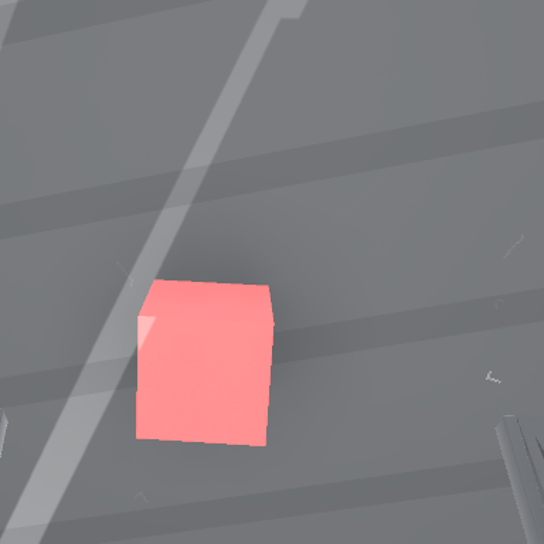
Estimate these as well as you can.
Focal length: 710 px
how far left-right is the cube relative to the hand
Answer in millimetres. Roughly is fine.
8 left
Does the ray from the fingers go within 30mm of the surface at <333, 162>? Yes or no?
No.
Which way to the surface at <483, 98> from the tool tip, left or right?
right
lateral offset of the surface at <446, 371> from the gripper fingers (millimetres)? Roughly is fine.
74 right
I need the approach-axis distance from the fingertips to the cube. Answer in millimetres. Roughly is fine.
51
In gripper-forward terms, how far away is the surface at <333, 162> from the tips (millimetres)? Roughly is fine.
112
